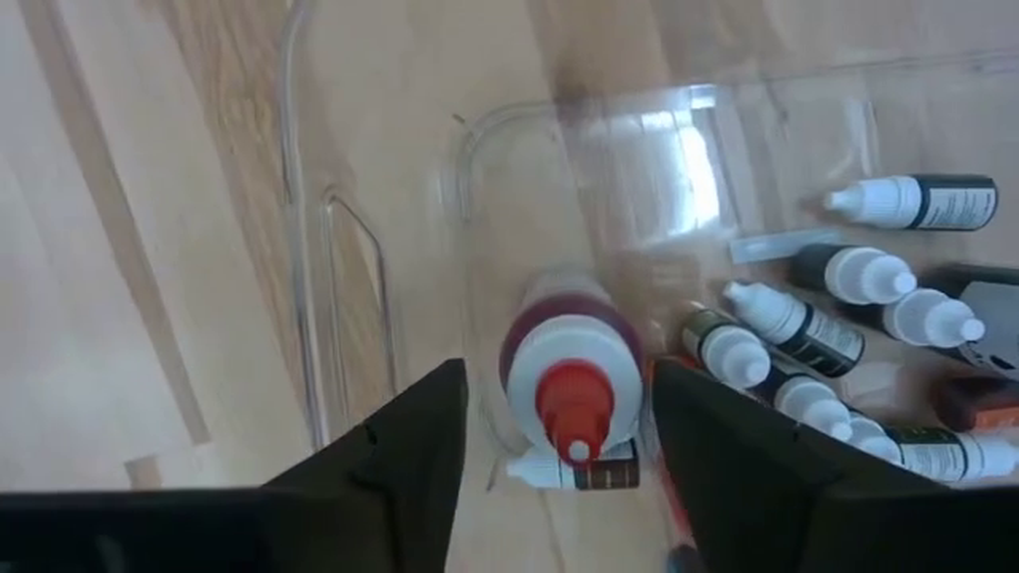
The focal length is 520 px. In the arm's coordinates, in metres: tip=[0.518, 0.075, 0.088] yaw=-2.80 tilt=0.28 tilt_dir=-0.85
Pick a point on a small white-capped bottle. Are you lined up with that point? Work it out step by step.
Small white-capped bottle: at (917, 201)
Going straight down, the gripper lands at: (560, 376)
Gap right in the image ≈ 0.113 m
Gap up in the image ≈ 0.041 m
Image right, in the arm's axes = (cos(yaw), sin(yaw)) = (cos(-2.80), sin(-2.80)) = (-0.942, -0.335)
Image up, in the arm's axes = (-sin(yaw), cos(yaw)) = (0.335, -0.942)
Move = gap right × image right + gap up × image up = 0.113 × (-0.942, -0.335) + 0.041 × (0.335, -0.942) = (-0.093, -0.076) m
New position = tip + move = (0.518, 0.075) + (-0.093, -0.076) = (0.425, -0.001) m
Length of the move = √((-0.093)² + (-0.076)²) = 0.120 m
Lined up (within 0.02 m)? 0.120 ≥ 0.02, so no
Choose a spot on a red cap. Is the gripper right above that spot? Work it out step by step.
Red cap: at (575, 398)
Going straight down, the gripper lands at: (560, 376)
Gap right in the image ≈ 0.003 m
Gap up in the image ≈ 0.000 m
Image right, in the arm's axes = (cos(yaw), sin(yaw)) = (cos(-2.80), sin(-2.80)) = (-0.942, -0.335)
Image up, in the arm's axes = (-sin(yaw), cos(yaw)) = (0.335, -0.942)
Move = gap right × image right + gap up × image up = 0.003 × (-0.942, -0.335) + 0.000 × (0.335, -0.942) = (-0.003, -0.001) m
New position = tip + move = (0.518, 0.075) + (-0.003, -0.001) = (0.515, 0.074) m
Length of the move = √((-0.003)² + (-0.001)²) = 0.003 m
Lined up (within 0.02 m)? 0.003 < 0.02, so yes
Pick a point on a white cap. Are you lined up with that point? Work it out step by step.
White cap: at (932, 320)
Going straight down, the gripper lands at: (560, 376)
Gap right in the image ≈ 0.109 m
Gap up in the image ≈ 0.005 m
Image right, in the arm's axes = (cos(yaw), sin(yaw)) = (cos(-2.80), sin(-2.80)) = (-0.942, -0.335)
Image up, in the arm's axes = (-sin(yaw), cos(yaw)) = (0.335, -0.942)
Move = gap right × image right + gap up × image up = 0.109 × (-0.942, -0.335) + 0.005 × (0.335, -0.942) = (-0.101, -0.041) m
New position = tip + move = (0.518, 0.075) + (-0.101, -0.041) = (0.417, 0.034) m
Length of the move = √((-0.101)² + (-0.041)²) = 0.109 m
Lined up (within 0.02 m)? 0.109 ≥ 0.02, so no
